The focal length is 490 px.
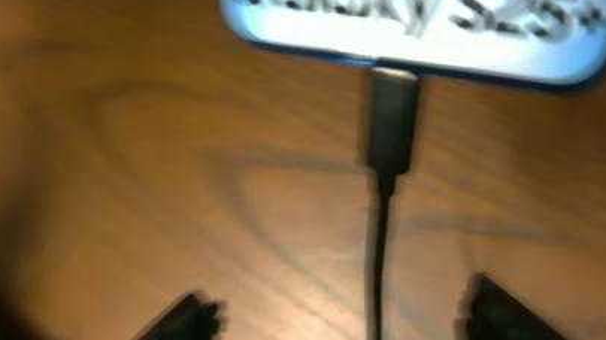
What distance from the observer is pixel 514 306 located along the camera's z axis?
0.08 meters

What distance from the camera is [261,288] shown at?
0.28 meters

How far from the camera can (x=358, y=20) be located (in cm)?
9.0

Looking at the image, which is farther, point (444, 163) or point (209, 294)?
point (209, 294)

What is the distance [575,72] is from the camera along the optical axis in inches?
3.06

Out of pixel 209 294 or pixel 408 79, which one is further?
pixel 209 294

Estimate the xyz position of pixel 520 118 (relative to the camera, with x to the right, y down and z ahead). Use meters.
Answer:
(0.107, -0.025, 0.233)

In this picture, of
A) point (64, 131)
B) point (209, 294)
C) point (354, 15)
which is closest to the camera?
point (354, 15)

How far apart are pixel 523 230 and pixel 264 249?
0.447 feet

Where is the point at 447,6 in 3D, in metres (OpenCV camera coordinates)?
(0.026, -0.029, 0.084)

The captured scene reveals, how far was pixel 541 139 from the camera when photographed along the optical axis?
0.23m

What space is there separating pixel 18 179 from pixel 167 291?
0.470ft

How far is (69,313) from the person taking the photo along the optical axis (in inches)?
12.61

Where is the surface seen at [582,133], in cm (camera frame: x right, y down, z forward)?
(13.3, -1.7, 22.3)

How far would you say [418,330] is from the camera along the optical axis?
24.3 cm

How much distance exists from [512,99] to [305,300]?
0.15m

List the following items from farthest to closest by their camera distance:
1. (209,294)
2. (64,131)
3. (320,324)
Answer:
(64,131), (209,294), (320,324)

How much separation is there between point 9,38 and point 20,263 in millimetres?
163

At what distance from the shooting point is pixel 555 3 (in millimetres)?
77

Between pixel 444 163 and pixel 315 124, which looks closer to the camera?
pixel 444 163

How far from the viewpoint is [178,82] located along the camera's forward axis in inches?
11.99

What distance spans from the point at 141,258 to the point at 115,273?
0.070 ft

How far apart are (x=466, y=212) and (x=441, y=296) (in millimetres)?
44
